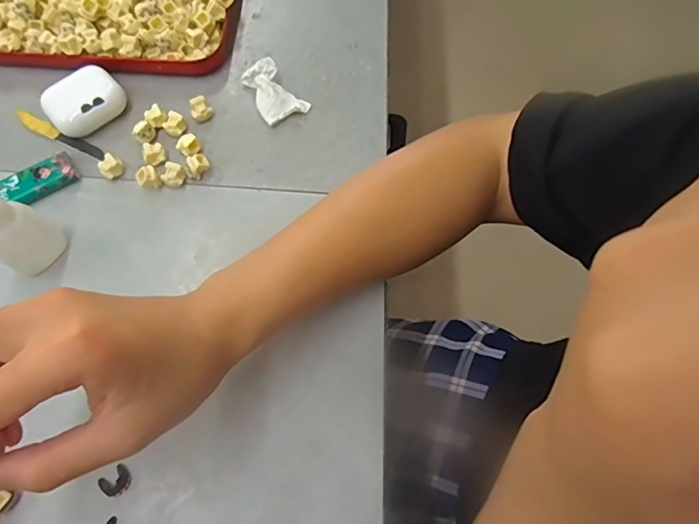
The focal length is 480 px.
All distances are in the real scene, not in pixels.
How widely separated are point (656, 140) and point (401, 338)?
1.031ft

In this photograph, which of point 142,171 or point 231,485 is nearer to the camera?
point 231,485

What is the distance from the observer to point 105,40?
0.335 m

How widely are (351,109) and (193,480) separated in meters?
0.273

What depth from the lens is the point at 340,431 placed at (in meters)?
0.278

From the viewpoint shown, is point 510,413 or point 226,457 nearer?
point 226,457

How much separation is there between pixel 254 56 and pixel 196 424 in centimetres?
28.2

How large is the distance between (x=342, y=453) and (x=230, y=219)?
0.543 feet

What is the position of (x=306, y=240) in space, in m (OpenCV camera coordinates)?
(-0.024, -0.012, 0.265)

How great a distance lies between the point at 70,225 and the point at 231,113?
14.2 cm

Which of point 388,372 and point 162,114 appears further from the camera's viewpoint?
point 388,372

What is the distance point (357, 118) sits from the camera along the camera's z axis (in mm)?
363

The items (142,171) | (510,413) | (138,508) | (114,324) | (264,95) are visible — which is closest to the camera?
(114,324)

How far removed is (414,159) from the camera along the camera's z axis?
0.286 m

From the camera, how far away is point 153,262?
0.305m

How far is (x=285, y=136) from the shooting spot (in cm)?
34.9

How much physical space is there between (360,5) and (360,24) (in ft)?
0.072

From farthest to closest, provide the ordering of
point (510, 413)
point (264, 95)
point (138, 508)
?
point (510, 413) > point (264, 95) > point (138, 508)

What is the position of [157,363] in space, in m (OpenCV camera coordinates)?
(-0.079, 0.041, 0.189)

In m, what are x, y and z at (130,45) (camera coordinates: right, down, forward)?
(-0.159, -0.157, 0.334)

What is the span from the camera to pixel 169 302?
0.210 m

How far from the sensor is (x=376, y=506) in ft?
0.880

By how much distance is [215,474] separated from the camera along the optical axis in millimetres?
263
